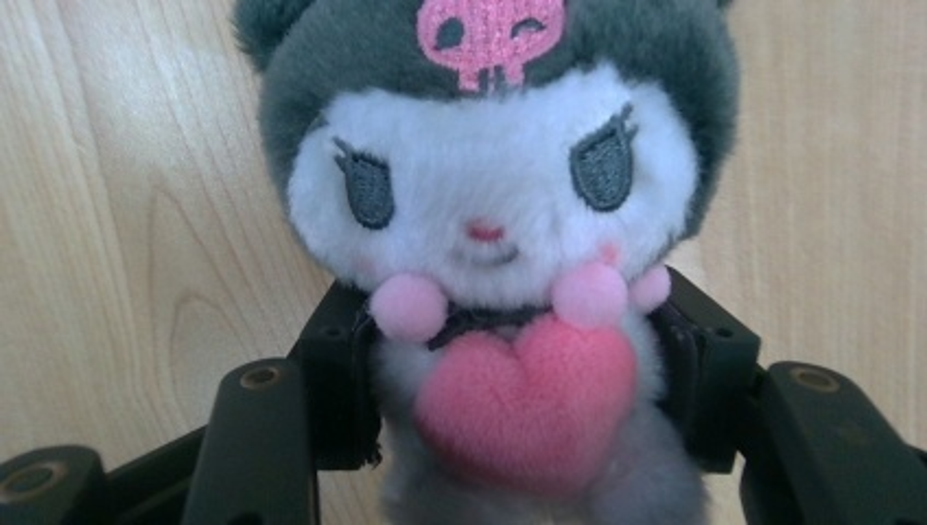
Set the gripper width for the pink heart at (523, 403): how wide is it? To grasp the pink heart at (523, 403), the gripper must open about 27 mm.
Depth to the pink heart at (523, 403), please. In this image, the depth of the pink heart at (523, 403) is roughly 64 mm.
